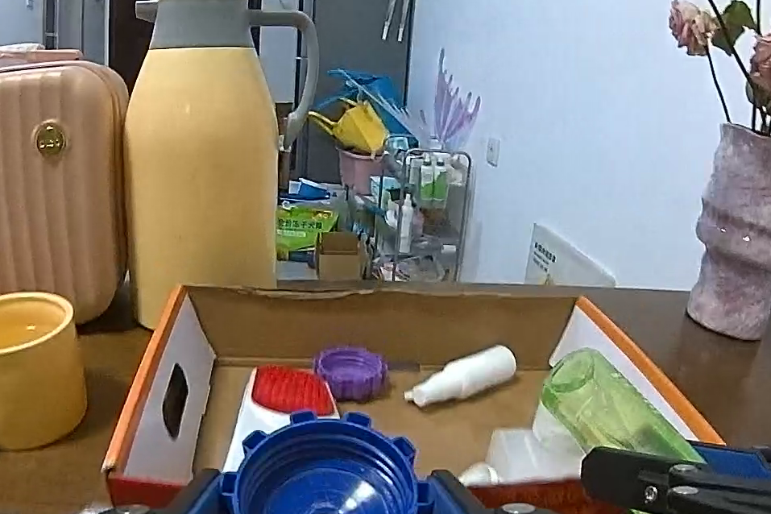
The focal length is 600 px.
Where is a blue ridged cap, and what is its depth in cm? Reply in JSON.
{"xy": [321, 503], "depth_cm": 15.2}
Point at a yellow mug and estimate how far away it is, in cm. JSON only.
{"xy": [15, 370], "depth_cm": 33.7}
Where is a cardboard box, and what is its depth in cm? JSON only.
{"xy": [161, 363], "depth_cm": 35.5}
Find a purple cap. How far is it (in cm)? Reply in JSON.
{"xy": [350, 370], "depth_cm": 44.4}
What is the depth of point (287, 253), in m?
2.813
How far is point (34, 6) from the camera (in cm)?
258.7
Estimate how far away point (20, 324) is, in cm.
40.5
